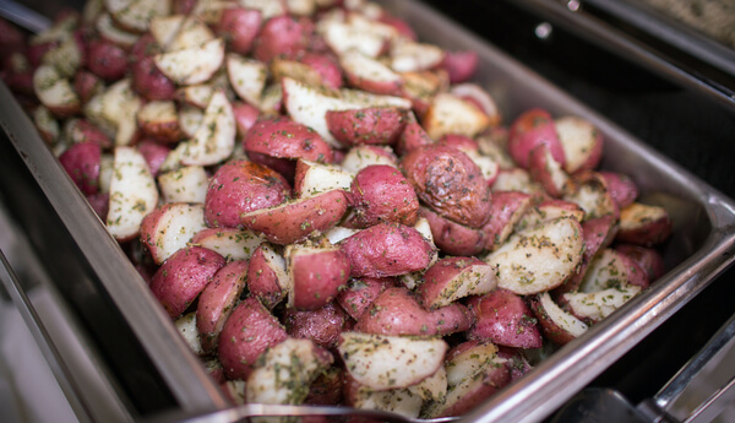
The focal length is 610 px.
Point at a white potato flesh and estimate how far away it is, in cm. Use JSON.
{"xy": [390, 358], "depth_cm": 27.8}
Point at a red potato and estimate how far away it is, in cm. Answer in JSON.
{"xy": [410, 316], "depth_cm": 29.4}
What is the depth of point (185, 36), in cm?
41.5
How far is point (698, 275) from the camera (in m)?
0.329
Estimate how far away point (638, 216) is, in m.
0.386
